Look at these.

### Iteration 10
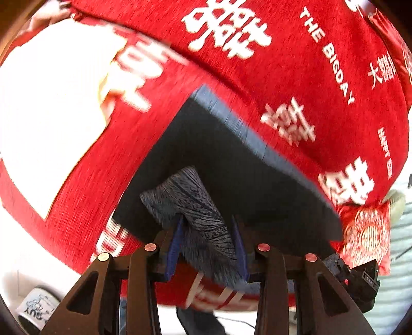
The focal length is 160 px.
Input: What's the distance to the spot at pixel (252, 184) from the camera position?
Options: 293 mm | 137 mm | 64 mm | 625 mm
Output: 293 mm

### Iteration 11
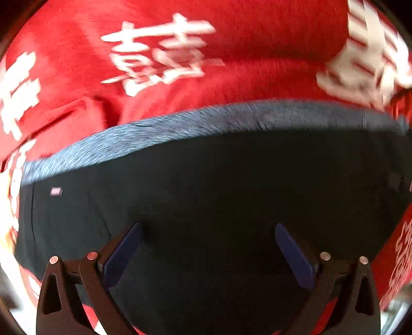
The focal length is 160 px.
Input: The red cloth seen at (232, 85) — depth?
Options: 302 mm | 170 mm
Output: 170 mm
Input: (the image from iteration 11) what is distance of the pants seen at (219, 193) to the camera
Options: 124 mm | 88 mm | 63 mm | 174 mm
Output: 124 mm
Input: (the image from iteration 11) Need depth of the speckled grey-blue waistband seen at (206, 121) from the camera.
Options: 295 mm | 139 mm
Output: 139 mm
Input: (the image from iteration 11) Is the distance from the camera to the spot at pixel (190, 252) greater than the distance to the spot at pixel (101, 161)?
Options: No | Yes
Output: No
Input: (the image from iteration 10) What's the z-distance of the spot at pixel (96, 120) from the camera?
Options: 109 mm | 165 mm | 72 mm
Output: 165 mm
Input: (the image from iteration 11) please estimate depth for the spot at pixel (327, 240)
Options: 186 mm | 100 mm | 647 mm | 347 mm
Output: 100 mm
